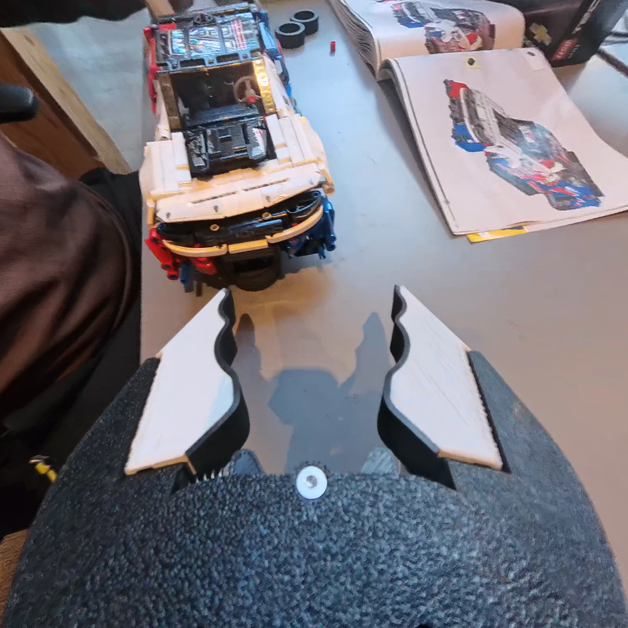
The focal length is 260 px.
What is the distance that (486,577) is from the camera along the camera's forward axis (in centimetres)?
4.1

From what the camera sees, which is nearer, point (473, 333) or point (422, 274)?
point (473, 333)

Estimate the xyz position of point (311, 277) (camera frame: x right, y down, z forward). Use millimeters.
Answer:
(-2, -30, 214)

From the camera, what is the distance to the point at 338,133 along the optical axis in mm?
290

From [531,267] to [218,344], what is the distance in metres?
0.247

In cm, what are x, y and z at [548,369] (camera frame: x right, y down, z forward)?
(15.9, 3.8, 17.9)

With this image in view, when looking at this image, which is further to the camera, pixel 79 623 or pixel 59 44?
pixel 59 44

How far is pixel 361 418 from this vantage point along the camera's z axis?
168mm

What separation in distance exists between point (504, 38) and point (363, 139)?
0.242 m

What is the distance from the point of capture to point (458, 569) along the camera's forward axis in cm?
4.1

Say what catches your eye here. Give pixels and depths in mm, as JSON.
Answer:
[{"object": "dark box", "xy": [574, 30], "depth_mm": 302}]

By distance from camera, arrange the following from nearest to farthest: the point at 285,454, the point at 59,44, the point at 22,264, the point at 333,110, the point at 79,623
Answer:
the point at 79,623 → the point at 285,454 → the point at 22,264 → the point at 333,110 → the point at 59,44

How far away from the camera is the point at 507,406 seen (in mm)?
72

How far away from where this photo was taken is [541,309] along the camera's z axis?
0.198m

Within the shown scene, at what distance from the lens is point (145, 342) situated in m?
0.192

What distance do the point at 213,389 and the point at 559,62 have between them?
1.778ft

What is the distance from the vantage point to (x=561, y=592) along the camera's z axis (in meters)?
0.042

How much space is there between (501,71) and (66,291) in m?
0.521
